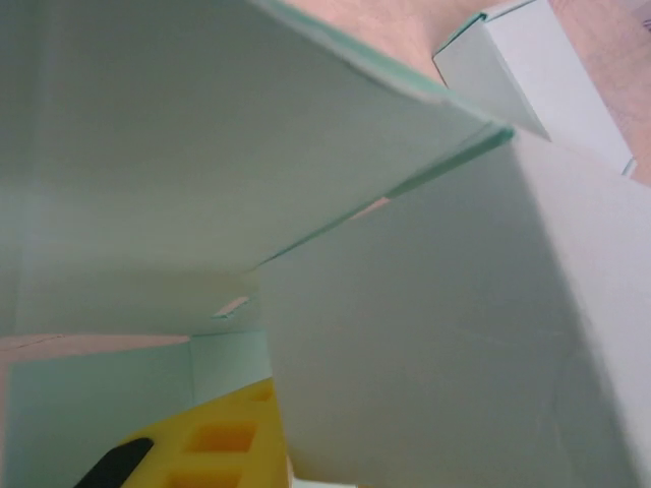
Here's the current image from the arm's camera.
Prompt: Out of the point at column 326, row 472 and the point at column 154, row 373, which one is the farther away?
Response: The point at column 154, row 373.

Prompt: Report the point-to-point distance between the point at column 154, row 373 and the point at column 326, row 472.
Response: roughly 97 mm

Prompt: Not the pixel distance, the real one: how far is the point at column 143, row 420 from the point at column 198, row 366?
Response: Roughly 25 mm.

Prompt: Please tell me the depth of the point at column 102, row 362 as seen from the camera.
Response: It's 132 mm away.

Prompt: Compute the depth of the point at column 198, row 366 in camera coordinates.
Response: Estimated at 147 mm.

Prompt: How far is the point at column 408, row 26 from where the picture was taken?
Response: About 265 mm from the camera.

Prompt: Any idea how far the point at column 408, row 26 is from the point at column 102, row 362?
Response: About 263 mm.

